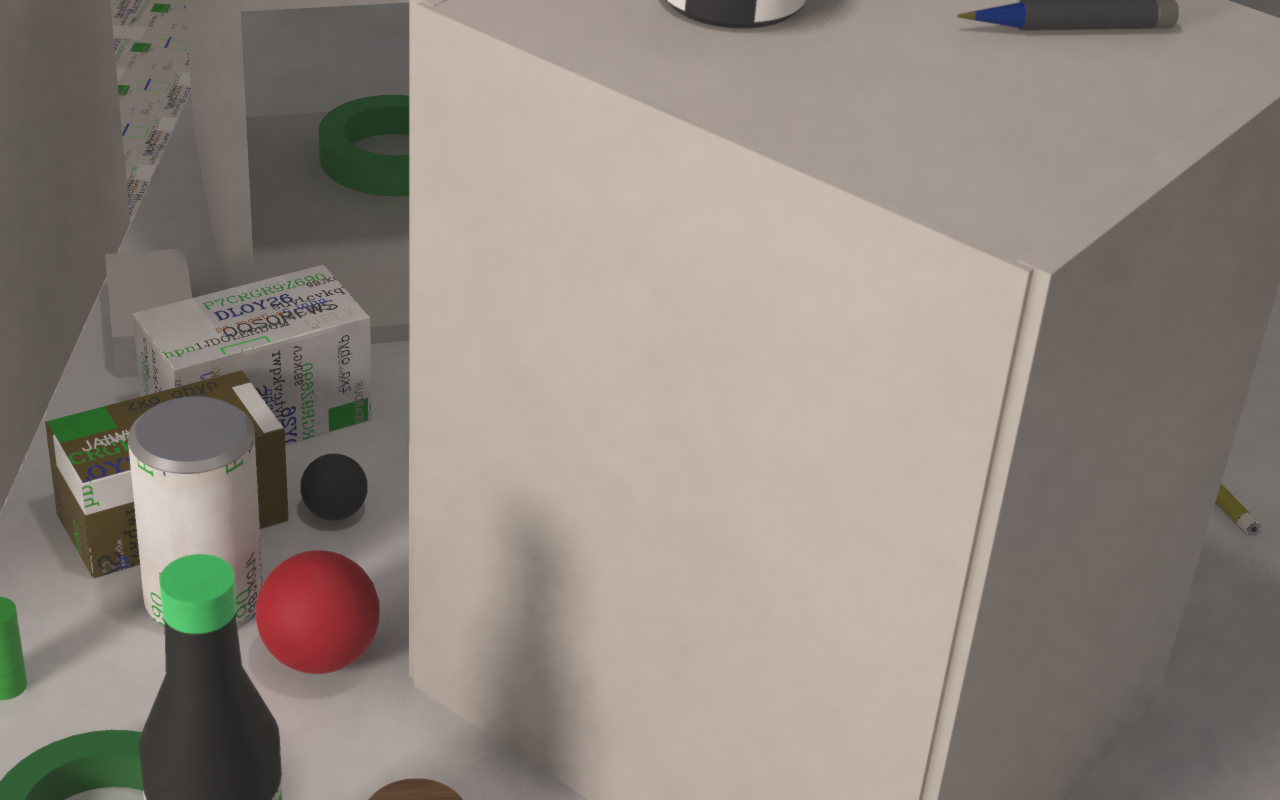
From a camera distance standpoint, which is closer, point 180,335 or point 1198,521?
point 1198,521

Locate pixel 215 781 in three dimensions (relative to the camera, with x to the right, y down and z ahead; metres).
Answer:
(-0.179, 0.161, 0.873)

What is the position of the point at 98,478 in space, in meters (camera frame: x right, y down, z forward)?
(-0.300, 0.043, 1.145)

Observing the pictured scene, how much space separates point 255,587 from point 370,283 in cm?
32.8

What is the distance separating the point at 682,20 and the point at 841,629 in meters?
0.272

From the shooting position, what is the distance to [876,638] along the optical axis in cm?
88.0

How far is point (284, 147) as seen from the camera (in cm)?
156.8

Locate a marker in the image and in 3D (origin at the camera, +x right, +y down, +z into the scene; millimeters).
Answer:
(1080,14), at (193, -169, 905)

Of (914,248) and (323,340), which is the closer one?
(914,248)

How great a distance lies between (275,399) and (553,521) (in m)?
0.340

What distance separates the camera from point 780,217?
81.1 centimetres

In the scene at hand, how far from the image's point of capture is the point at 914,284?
0.783 m

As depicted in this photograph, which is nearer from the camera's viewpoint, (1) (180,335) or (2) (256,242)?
(1) (180,335)

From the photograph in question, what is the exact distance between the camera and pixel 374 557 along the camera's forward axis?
121.3 centimetres

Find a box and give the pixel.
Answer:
(272, 345)

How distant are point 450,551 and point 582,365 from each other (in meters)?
0.172

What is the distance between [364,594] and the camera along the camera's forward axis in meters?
1.107

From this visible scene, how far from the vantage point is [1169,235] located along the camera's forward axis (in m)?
0.834

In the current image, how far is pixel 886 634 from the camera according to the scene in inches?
34.45
